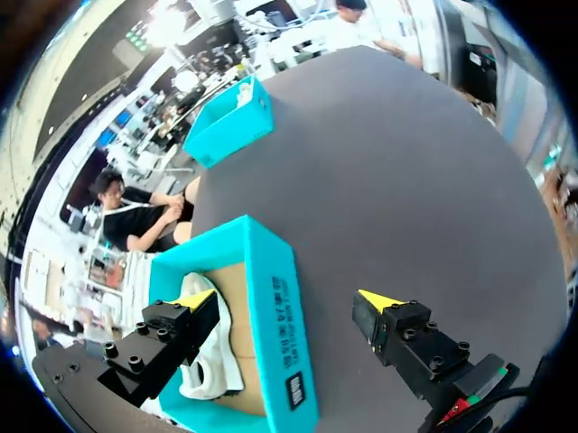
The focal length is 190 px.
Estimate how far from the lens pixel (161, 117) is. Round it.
About 2.31 metres.

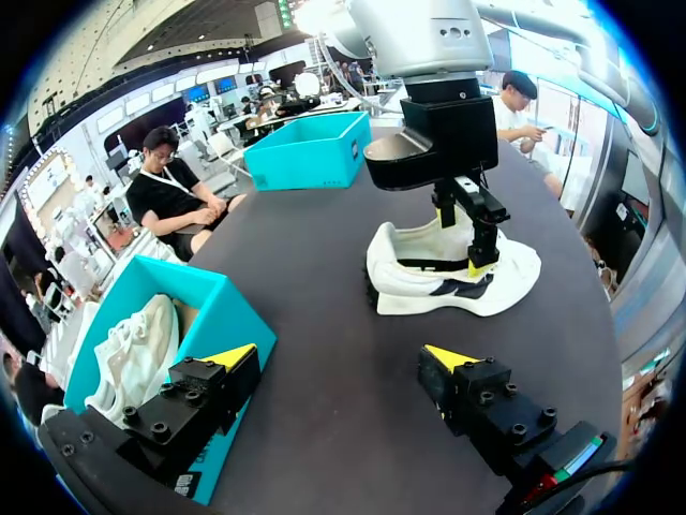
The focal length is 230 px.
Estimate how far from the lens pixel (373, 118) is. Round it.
About 2.28 metres.

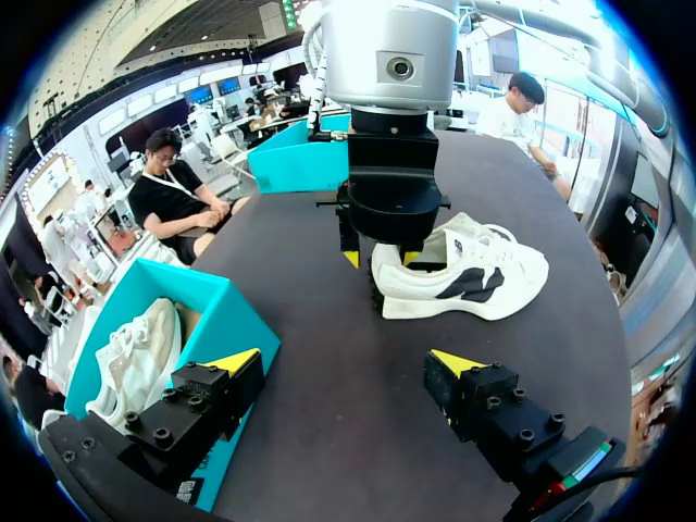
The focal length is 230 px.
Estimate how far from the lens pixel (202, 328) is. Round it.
About 0.18 metres.

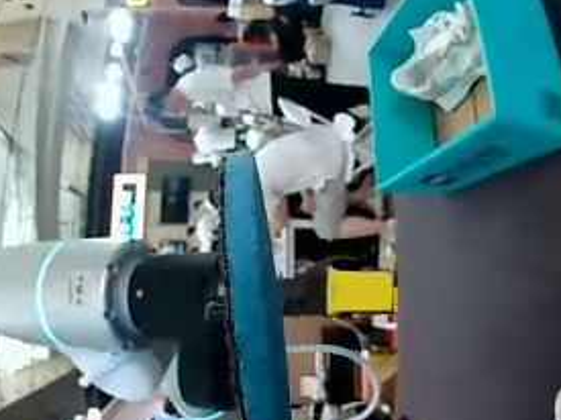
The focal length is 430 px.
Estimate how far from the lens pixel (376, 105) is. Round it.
About 0.80 metres.

